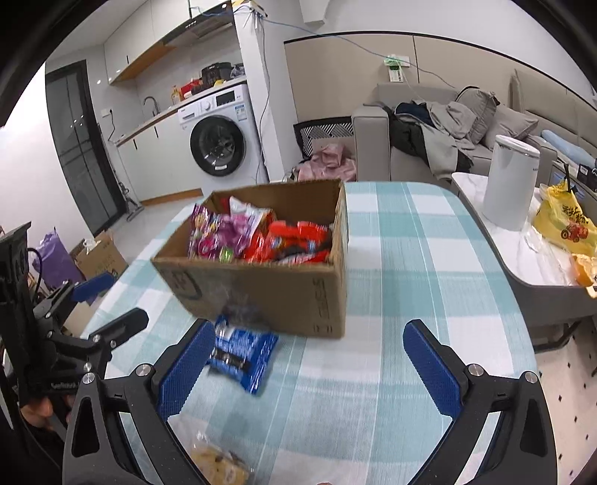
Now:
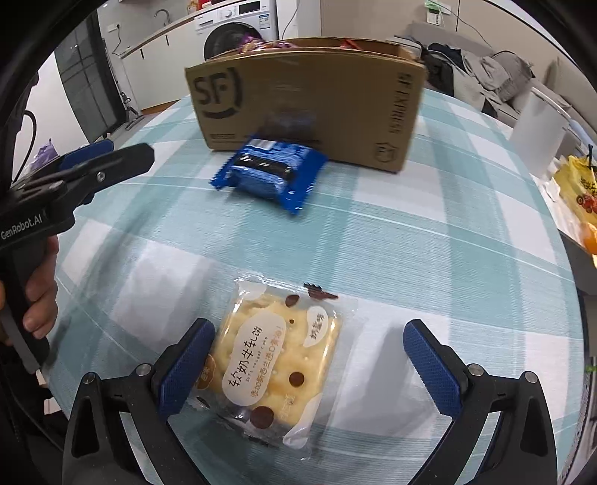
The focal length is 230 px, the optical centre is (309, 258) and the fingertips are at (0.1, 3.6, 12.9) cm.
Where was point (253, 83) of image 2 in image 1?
[205, 284]
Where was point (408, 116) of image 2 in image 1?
[331, 305]
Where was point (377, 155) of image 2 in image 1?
[317, 331]
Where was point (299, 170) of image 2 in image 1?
[252, 360]
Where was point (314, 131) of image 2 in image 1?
[262, 317]
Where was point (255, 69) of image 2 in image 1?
[203, 276]
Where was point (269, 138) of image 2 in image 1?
[230, 322]
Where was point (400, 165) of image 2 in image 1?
[339, 333]
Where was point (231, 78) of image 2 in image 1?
[188, 278]
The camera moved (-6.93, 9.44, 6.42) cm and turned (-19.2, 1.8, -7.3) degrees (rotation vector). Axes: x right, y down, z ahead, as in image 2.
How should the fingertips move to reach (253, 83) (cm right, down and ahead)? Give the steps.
In image 1: (205, 284)
Lens distortion: too large to triangulate
Estimated depth ~ 15.7 cm
Right of the camera ~ -5.0 cm
Down from the camera ~ -15.8 cm
Offset = (right, down, depth) - fingertips = (-5.0, -15.8, 15.7) - (0.1, 3.6, 12.9) = (-5.1, -19.4, 2.8) cm
Is that point where the fingertips would close? no
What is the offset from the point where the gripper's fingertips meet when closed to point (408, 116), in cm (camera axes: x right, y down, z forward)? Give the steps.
In image 1: (331, 305)
Lens distortion: too large to triangulate
Estimated depth ~ 15.0 cm
Right of the camera ~ 8.2 cm
Down from the camera ~ -11.8 cm
Offset = (right, down, depth) - fingertips = (8.2, -11.8, 15.0) - (0.1, 3.6, 12.9) = (8.1, -15.4, 2.1) cm
Is that point where the fingertips would close? no
